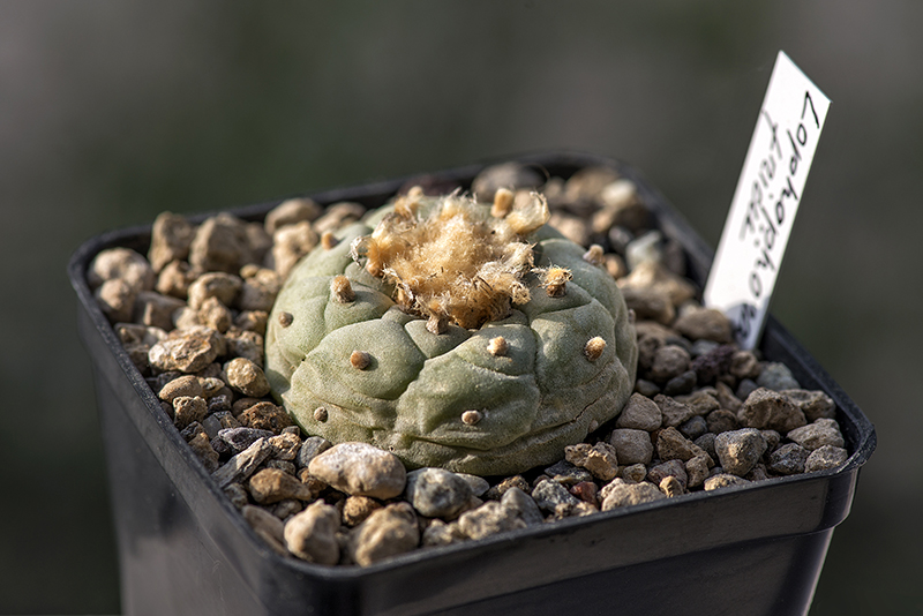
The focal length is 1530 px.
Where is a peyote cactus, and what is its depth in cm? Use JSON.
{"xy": [452, 335], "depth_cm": 14.7}
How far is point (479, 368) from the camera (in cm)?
14.4
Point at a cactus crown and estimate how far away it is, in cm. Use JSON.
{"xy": [455, 255], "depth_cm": 15.2}
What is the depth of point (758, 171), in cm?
17.3
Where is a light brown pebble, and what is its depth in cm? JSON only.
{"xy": [360, 470], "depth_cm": 14.1}
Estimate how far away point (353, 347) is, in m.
0.147
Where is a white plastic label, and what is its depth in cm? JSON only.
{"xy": [766, 201], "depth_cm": 17.2}
